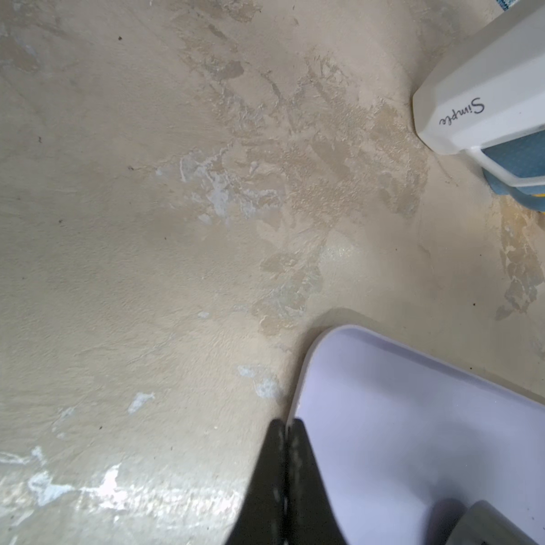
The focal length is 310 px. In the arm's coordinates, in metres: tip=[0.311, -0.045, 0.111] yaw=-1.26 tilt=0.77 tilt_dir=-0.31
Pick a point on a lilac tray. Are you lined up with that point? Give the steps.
Lilac tray: at (420, 434)
Going straight down, the gripper lands at: (213, 377)
Offset right in the picture ≈ 0.171 m
Offset up in the picture ≈ -0.059 m
Picture right, in the arm's axes = (cos(yaw), sin(yaw)) = (cos(-1.26), sin(-1.26)) = (0.306, -0.952)
Picture up, in the arm's axes = (-sin(yaw), cos(yaw)) = (0.952, 0.306)
Move = offset right × picture right + offset up × picture up = 0.171 × (0.306, -0.952) + (-0.059) × (0.952, 0.306) = (-0.004, -0.181) m
Target = tip + move = (0.311, -0.045) + (-0.004, -0.181) = (0.307, -0.226) m
Length of the move = √((-0.004)² + (-0.181)²) = 0.181 m
Lined up (within 0.02 m)? 0.181 ≥ 0.02, so no
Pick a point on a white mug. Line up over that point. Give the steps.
White mug: at (529, 76)
Going straight down, the gripper lands at: (213, 377)
Offset right in the picture ≈ 0.160 m
Offset up in the picture ≈ 0.168 m
Picture right, in the arm's axes = (cos(yaw), sin(yaw)) = (cos(-1.26), sin(-1.26)) = (0.306, -0.952)
Picture up, in the arm's axes = (-sin(yaw), cos(yaw)) = (0.952, 0.306)
Move = offset right × picture right + offset up × picture up = 0.160 × (0.306, -0.952) + 0.168 × (0.952, 0.306) = (0.209, -0.101) m
Target = tip + move = (0.311, -0.045) + (0.209, -0.101) = (0.520, -0.146) m
Length of the move = √(0.209² + (-0.101)²) = 0.232 m
Already lined up (within 0.02 m)? 0.232 ≥ 0.02, so no
